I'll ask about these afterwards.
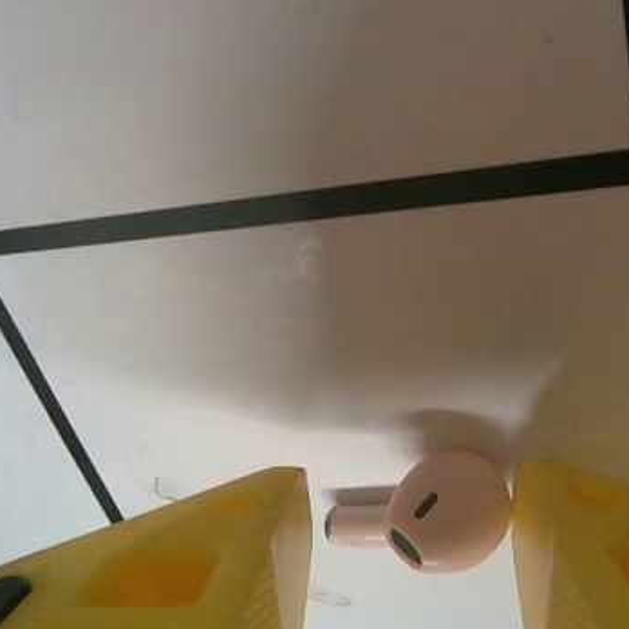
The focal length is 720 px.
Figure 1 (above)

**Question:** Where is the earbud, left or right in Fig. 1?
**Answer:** right

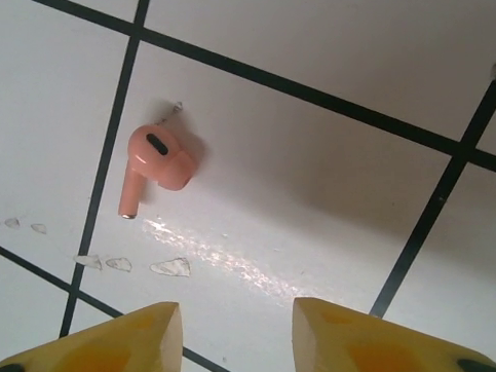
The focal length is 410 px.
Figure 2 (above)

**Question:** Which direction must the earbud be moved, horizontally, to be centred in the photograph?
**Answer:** right

